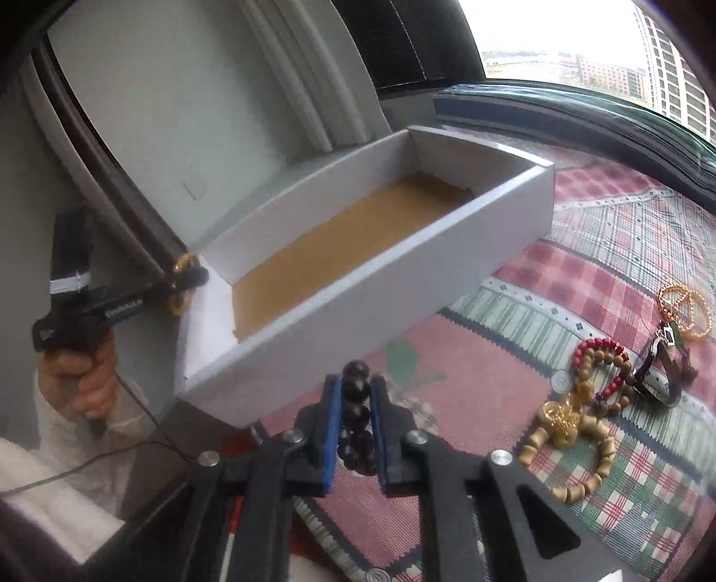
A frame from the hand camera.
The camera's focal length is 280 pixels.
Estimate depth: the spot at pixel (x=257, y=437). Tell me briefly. The camera is separated from the spot at pixel (x=257, y=437) by 27.8 centimeters.
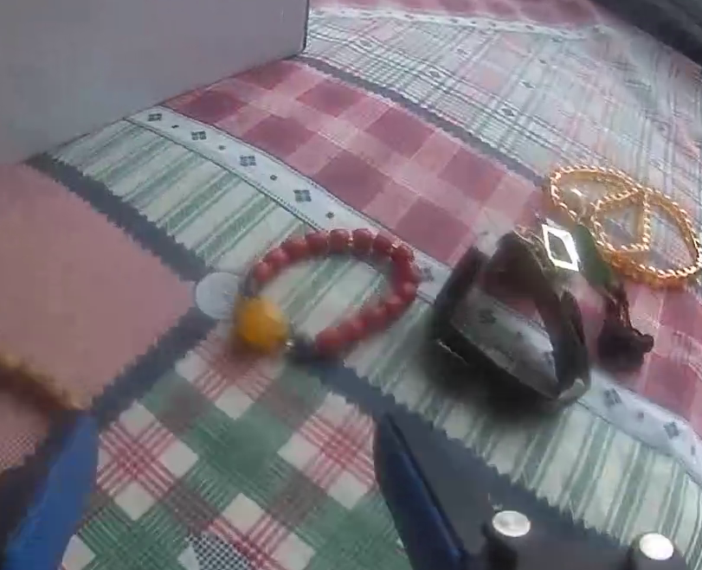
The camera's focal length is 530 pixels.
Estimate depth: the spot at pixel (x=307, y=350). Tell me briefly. The camera is separated from the spot at pixel (x=307, y=350) by 19.8 centimeters.
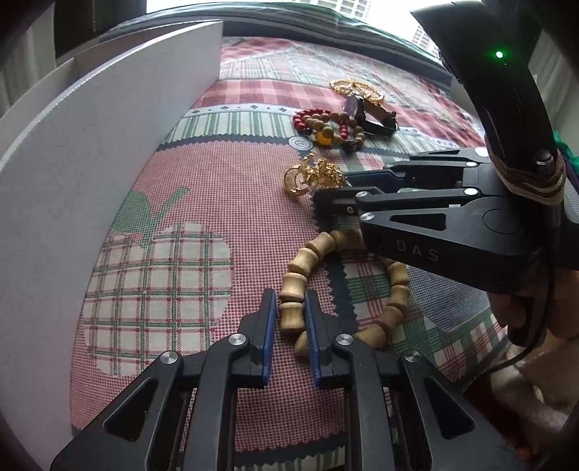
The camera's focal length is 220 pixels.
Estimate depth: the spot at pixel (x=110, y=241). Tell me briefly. The camera is separated from the spot at pixel (x=110, y=241) by 11.9 centimeters.
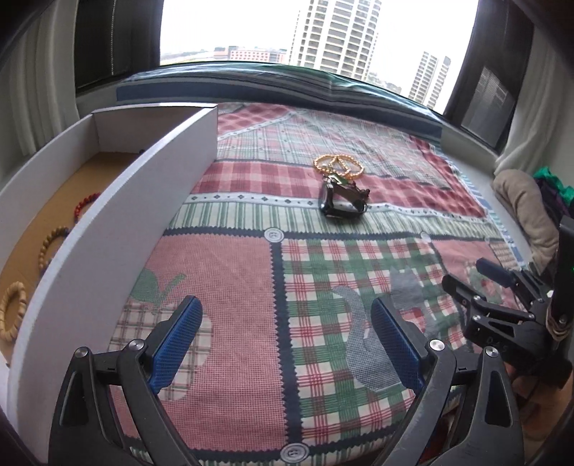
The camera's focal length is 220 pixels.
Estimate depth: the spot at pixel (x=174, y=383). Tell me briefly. The camera is separated from the spot at pixel (x=174, y=383) by 13.6 centimeters.
